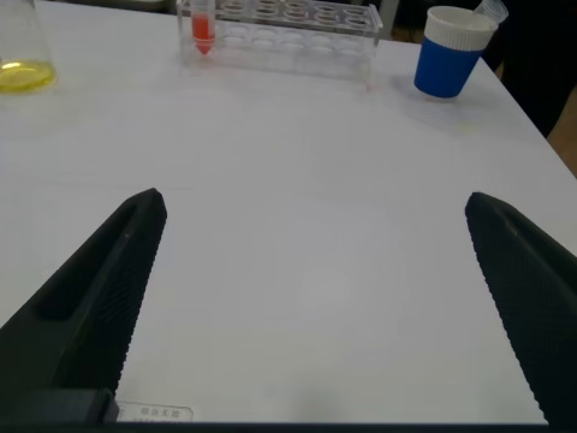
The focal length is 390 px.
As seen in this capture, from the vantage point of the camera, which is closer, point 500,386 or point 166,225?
point 500,386

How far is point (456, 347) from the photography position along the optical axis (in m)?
0.24

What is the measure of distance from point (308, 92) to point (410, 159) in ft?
0.52

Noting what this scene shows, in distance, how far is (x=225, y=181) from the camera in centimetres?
34.1

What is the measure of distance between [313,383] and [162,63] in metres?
0.43

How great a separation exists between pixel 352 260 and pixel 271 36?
339mm

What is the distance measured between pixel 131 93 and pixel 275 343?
1.101 ft

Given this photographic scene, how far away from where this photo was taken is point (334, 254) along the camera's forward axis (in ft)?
0.96

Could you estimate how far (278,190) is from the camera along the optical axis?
338mm

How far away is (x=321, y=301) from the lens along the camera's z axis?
26.1 cm

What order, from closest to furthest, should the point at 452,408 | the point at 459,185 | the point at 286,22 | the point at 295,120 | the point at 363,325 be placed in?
the point at 452,408 < the point at 363,325 < the point at 459,185 < the point at 295,120 < the point at 286,22

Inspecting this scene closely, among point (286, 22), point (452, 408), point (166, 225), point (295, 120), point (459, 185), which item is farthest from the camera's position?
point (286, 22)

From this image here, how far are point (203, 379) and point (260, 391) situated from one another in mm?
32

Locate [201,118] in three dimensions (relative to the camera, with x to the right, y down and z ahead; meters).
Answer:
(-0.092, -0.103, 0.410)

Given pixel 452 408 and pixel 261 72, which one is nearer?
pixel 452 408

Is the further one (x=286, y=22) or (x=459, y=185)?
(x=286, y=22)

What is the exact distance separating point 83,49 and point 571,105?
8.438 ft

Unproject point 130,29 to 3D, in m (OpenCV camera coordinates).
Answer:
(-0.228, -0.269, 0.560)

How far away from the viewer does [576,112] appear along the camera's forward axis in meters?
2.15

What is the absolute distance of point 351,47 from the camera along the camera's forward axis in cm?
50.2

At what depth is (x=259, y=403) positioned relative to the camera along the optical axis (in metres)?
0.21

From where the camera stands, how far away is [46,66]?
42.1 cm

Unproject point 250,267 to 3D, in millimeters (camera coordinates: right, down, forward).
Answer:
(-27, 36, 276)
